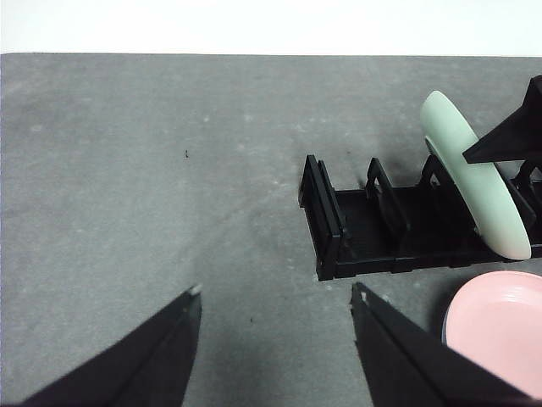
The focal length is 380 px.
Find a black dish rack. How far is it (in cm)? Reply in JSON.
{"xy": [356, 230], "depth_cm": 45.9}
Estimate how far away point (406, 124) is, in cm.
62.4
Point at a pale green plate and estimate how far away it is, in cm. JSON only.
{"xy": [474, 187], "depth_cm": 34.3}
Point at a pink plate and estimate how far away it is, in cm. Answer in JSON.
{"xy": [500, 323], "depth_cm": 40.0}
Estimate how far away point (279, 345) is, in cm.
36.7
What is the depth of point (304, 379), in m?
0.349
